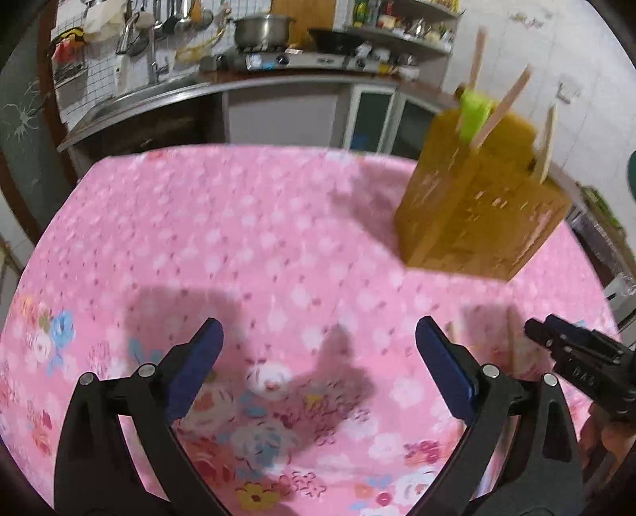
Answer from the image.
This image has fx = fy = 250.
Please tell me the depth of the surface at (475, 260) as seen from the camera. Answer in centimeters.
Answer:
Close to 20.6cm.
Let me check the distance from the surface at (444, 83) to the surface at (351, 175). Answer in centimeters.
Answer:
About 167.7cm.
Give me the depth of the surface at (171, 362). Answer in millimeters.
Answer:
Roughly 70mm.
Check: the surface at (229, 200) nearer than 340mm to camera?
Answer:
Yep.
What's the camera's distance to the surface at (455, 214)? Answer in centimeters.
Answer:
Estimated at 17.0cm.
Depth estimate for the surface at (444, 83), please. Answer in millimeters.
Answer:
It's 1250mm away.
